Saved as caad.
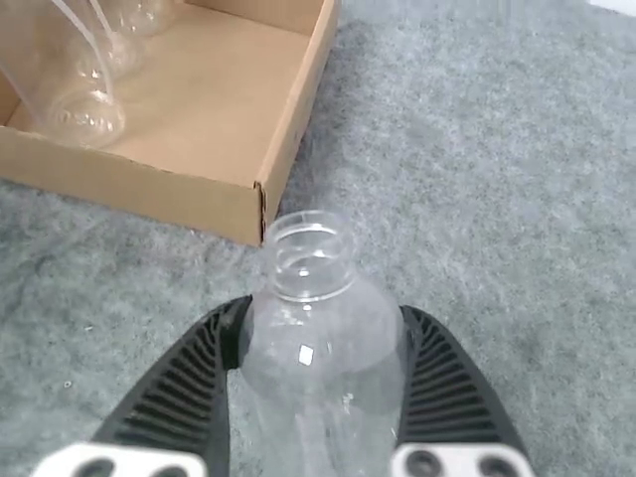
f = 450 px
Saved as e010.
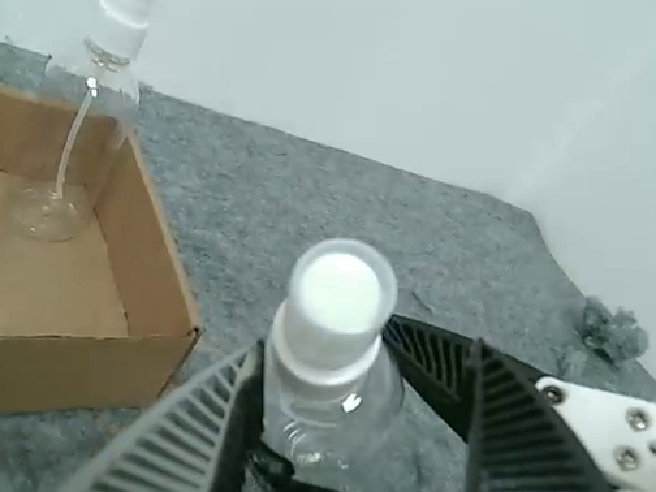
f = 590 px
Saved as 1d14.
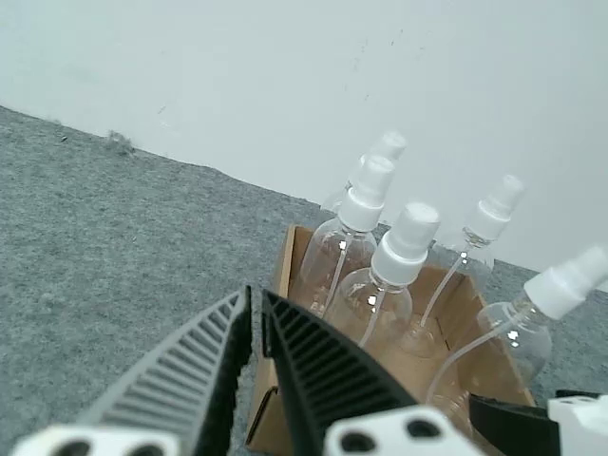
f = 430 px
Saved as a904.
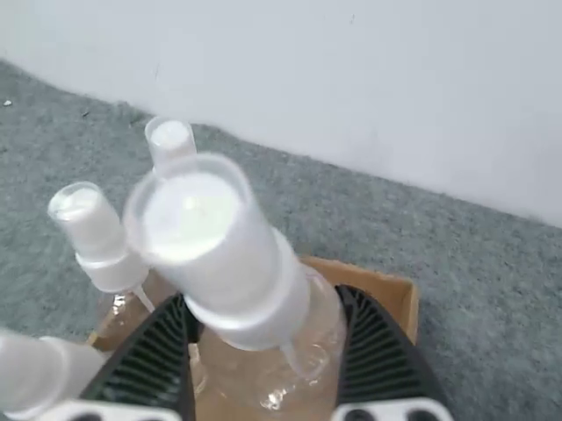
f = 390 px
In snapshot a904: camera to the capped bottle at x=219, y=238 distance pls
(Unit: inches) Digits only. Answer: 3.0
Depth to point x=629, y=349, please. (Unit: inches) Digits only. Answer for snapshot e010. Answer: 24.9
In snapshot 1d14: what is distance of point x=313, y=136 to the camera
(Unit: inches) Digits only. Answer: 21.5
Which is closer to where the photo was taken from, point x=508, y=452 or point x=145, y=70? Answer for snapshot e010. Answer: point x=508, y=452
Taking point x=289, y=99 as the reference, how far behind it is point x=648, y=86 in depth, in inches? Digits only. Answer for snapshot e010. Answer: 4.0
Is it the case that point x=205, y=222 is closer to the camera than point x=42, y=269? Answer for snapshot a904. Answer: yep
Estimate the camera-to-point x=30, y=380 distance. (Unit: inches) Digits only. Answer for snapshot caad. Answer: 7.6
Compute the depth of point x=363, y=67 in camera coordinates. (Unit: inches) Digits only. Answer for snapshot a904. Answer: 11.9
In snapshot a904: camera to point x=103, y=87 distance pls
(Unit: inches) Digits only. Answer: 17.6
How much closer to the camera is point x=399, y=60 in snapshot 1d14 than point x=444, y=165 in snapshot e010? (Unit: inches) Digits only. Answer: 10.8
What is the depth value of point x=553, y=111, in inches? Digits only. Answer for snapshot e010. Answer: 29.8
